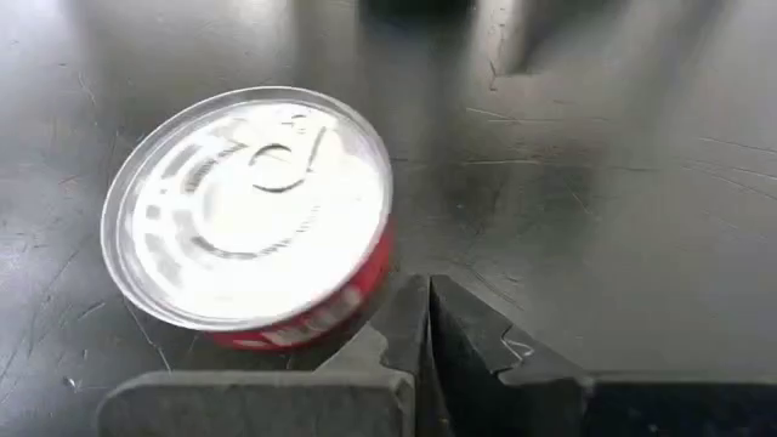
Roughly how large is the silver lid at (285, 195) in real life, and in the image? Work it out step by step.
Real span ~ 8.2 cm
Edges: (105, 256), (387, 162)
Apparent span = sqrt((387 - 105)**2 + (256 - 162)**2) = 297 px
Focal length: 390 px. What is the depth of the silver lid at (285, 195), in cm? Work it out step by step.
Depth = focal length * real span / apparent span = 390 * 8.2 / 297 = 10.8 cm
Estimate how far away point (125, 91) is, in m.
0.19
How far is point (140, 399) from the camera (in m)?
0.04
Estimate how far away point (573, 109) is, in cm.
17.1
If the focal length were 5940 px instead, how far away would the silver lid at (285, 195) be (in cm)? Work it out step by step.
Depth = focal length * real span / apparent span = 5940 * 8.2 / 297 = 164.0 cm
